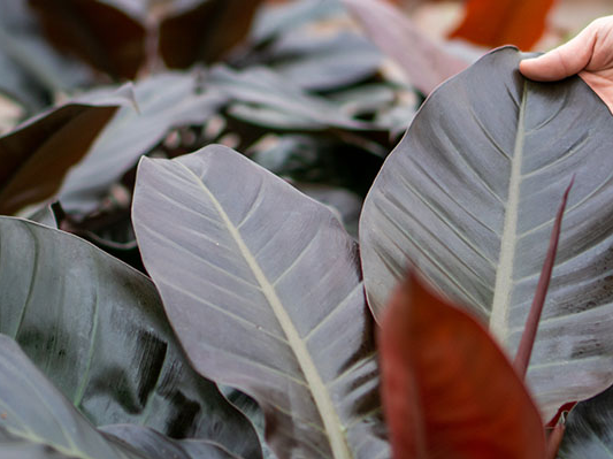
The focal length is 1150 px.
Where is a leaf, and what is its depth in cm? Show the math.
Position in the image: (508, 213)
Opposite edges: (438, 90), (611, 379)
Apparent size = √((611 − 438)² + (379 − 90)²) = 337 px
Actual size ≈ 19.0 cm
Distance = focal length × actual size / apparent size = 1150 × 19.0 / 337 = 64.8 cm
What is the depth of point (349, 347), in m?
0.62
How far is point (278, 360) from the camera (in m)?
0.61
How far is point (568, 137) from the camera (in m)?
0.66
